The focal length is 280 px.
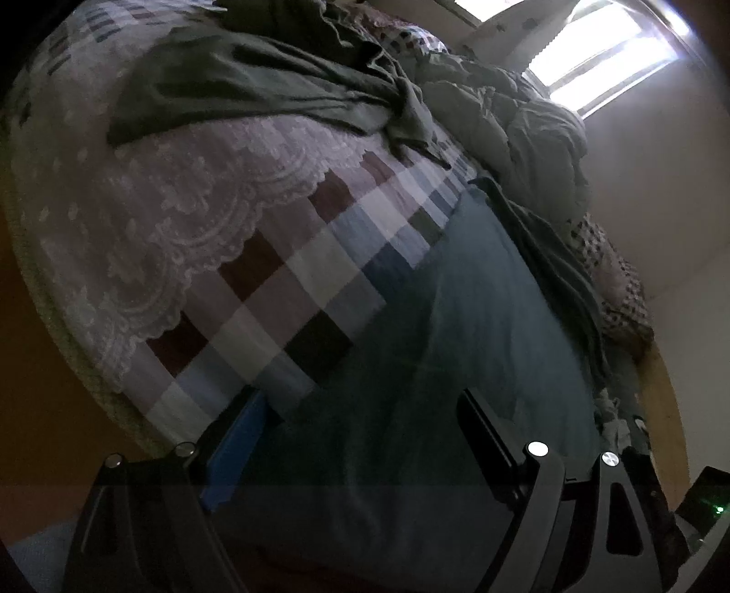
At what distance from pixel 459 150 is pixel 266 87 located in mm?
538

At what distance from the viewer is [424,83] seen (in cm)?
54.9

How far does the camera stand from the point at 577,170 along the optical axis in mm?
516

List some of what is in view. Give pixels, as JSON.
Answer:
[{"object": "lace cover", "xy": [160, 205]}, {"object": "crumpled olive garment", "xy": [256, 87]}, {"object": "checked sheet", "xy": [297, 292]}]

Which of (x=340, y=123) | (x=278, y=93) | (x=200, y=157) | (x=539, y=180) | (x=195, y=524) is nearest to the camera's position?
(x=195, y=524)

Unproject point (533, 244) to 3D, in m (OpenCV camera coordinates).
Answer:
(0.232, -0.095, 0.312)

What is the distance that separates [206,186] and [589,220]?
120.0 cm

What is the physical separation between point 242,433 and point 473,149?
666 millimetres

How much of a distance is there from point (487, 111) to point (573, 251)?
0.578 m

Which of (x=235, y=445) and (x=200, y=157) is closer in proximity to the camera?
(x=235, y=445)

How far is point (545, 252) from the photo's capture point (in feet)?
1.054

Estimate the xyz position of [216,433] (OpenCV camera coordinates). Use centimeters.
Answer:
(-4.8, 3.9, 8.0)

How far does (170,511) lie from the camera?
0.044 metres

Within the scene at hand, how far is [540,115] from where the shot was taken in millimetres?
479

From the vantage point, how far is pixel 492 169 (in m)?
0.518

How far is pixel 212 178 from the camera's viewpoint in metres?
0.113

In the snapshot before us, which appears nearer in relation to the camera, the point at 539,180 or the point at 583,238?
the point at 539,180

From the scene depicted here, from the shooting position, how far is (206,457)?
67 millimetres
